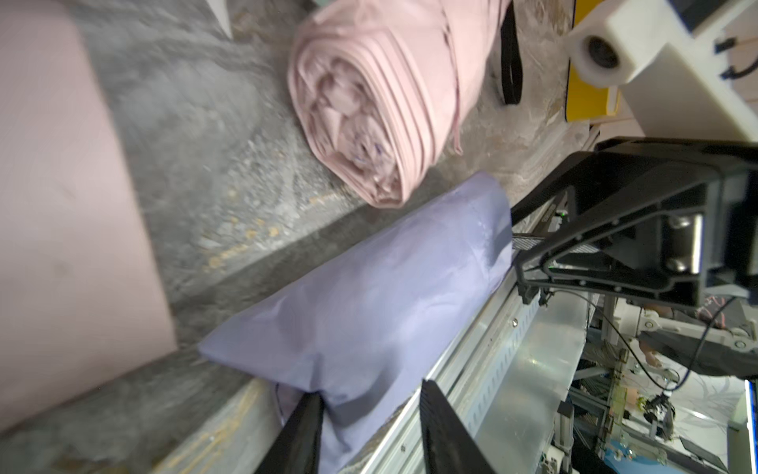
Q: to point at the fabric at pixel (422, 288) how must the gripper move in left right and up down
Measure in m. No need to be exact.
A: right 0.02 m and up 0.02 m
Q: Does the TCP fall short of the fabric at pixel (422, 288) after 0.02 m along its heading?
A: yes
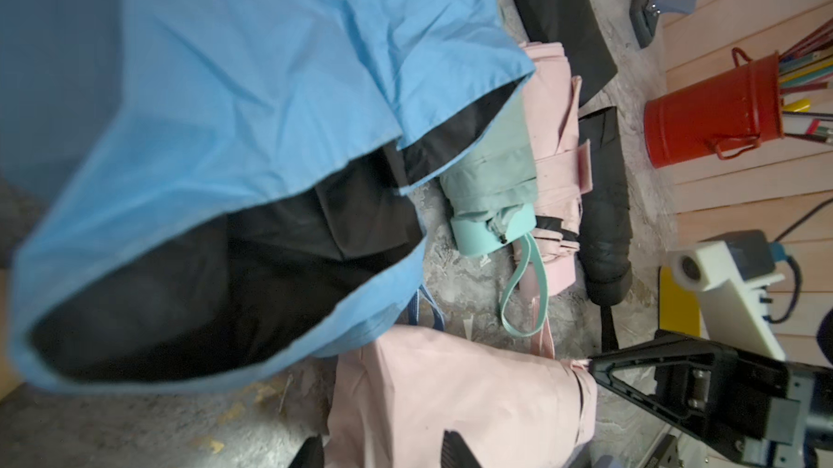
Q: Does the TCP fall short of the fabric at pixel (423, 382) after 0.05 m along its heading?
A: no
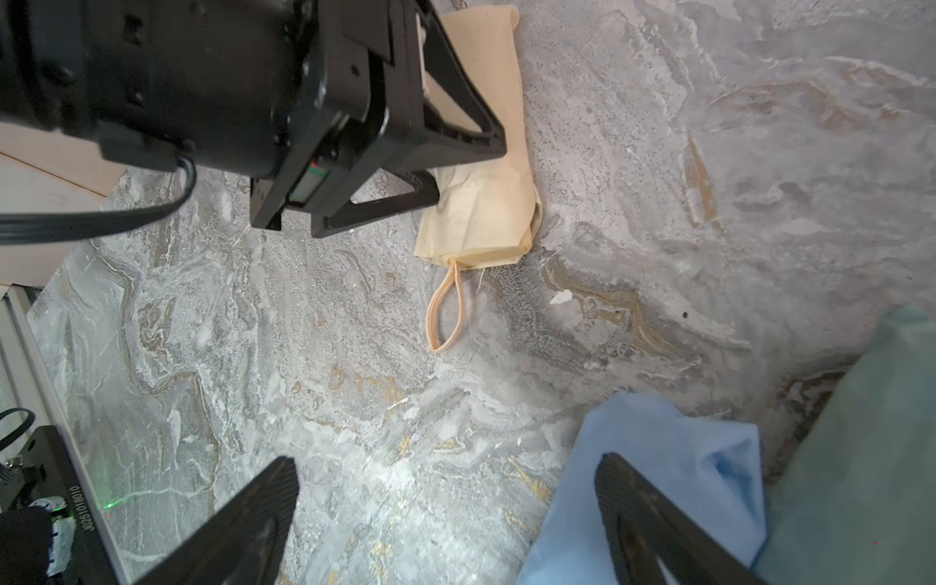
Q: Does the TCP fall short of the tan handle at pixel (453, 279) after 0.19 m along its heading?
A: no
